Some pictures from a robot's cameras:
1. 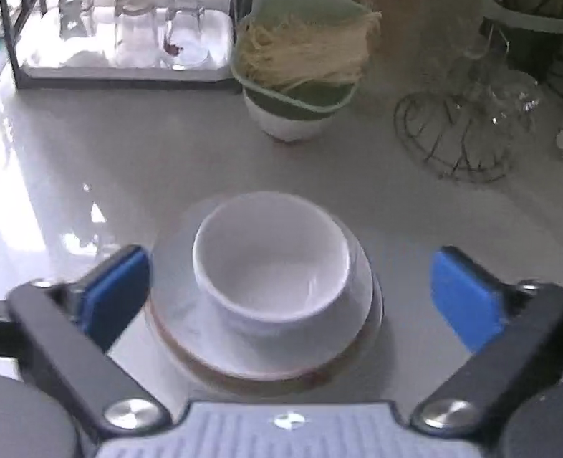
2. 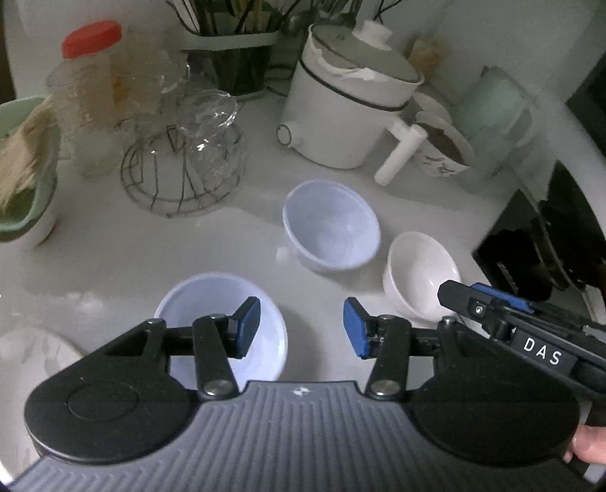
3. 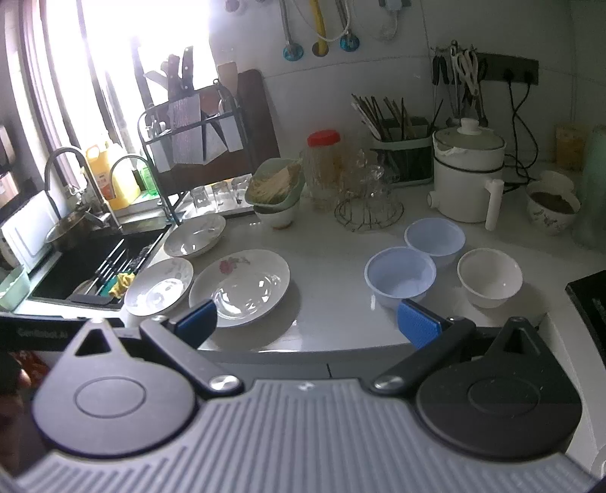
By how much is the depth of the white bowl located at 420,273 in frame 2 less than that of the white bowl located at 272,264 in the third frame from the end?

9.4 centimetres

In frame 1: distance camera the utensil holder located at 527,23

63.5 centimetres

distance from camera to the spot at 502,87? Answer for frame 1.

52.9 centimetres

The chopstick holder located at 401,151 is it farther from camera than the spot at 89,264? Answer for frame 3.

No

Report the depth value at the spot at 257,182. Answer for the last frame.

66.9 centimetres

